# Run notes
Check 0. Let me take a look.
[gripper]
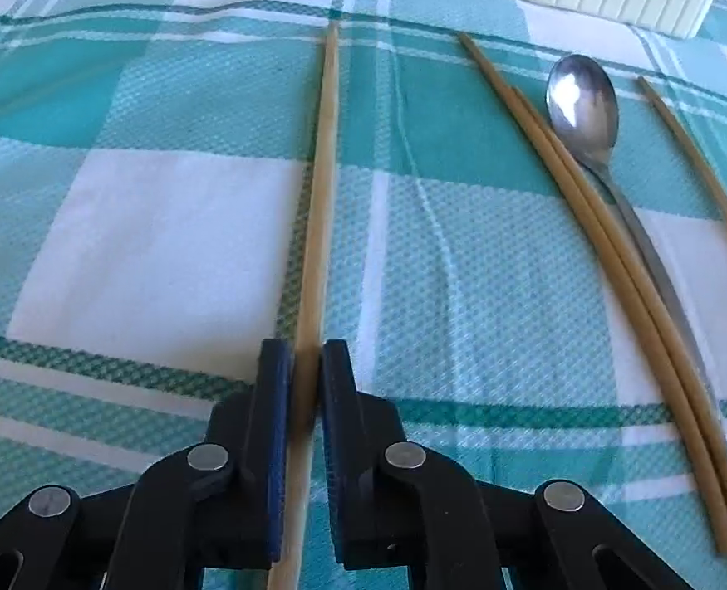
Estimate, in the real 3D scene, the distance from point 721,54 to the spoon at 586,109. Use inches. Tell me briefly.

Best guess: 8.1 inches.

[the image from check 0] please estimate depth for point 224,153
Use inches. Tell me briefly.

It's roughly 6.3 inches from the lens.

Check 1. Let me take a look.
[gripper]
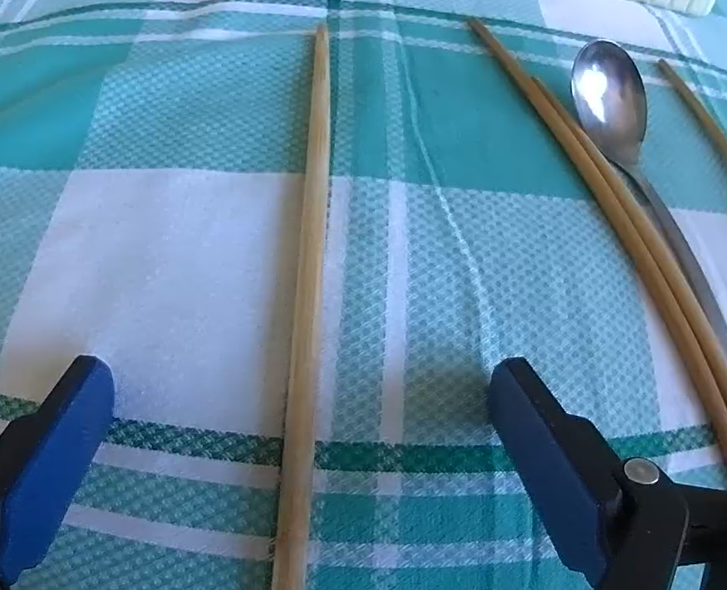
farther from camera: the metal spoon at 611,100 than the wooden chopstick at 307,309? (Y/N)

Y

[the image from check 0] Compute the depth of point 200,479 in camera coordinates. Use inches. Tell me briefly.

Depth: 2.8 inches.

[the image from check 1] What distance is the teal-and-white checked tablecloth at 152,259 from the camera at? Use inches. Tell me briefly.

Depth: 5.0 inches.

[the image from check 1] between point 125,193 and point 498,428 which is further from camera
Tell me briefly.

Point 125,193 is more distant.

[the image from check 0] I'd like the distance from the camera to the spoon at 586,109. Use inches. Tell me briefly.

I'd say 6.9 inches.

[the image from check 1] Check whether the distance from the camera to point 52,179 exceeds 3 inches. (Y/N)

Y

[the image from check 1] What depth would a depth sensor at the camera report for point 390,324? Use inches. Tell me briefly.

Somewhere near 5.0 inches.

